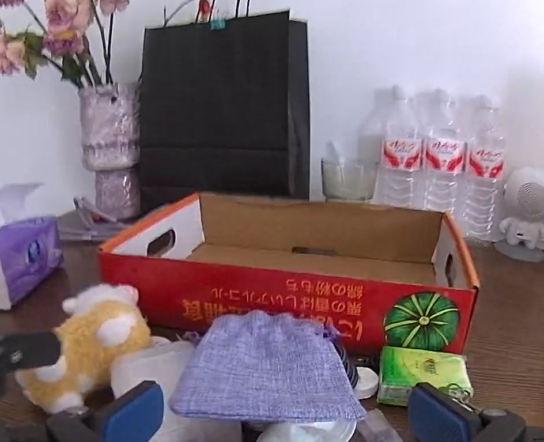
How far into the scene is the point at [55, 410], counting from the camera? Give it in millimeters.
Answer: Somewhere near 241mm.
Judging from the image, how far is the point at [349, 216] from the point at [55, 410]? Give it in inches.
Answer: Roughly 15.4in in a straight line.
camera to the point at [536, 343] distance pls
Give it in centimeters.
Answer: I'd say 33.3cm.
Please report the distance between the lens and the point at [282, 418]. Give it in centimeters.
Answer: 19.3cm.
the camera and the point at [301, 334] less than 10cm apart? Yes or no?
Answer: No
